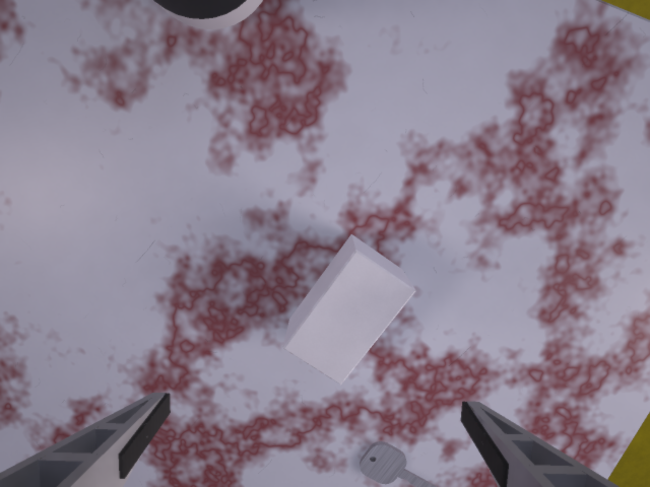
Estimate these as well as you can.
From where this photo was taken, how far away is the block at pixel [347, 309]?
7.1 inches from the camera.
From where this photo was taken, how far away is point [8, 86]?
7.7 inches from the camera.
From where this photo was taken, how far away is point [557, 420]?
9.3 inches from the camera.
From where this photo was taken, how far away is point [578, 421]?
9.3 inches from the camera.
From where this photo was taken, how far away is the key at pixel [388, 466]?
9.5 inches from the camera.
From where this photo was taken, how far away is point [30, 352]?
9.0 inches from the camera.
